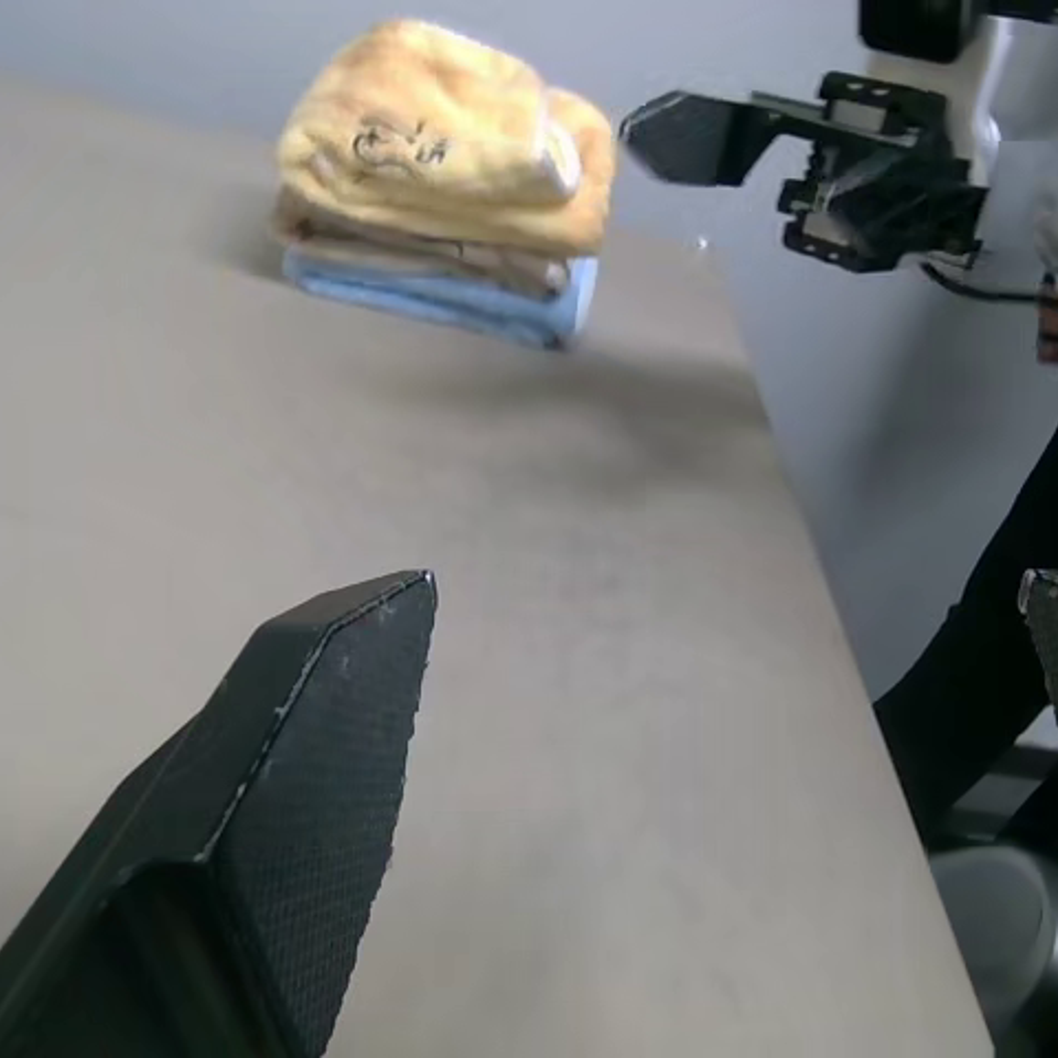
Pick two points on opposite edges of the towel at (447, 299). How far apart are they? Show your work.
Physical size ≈ 14.7 cm
Edge pixels: (326, 296), (590, 303)
Apparent size = √((590 - 326)² + (303 - 296)²) = 264 px
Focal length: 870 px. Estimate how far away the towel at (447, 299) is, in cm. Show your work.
Depth = focal length · physical size / apparent size = 870 · 14.7 / 264 = 48.4 cm
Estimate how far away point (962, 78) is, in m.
0.324
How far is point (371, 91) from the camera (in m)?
0.440
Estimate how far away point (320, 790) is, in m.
0.071
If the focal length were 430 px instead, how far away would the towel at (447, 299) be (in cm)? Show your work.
Depth = focal length · physical size / apparent size = 430 · 14.7 / 264 = 23.9 cm
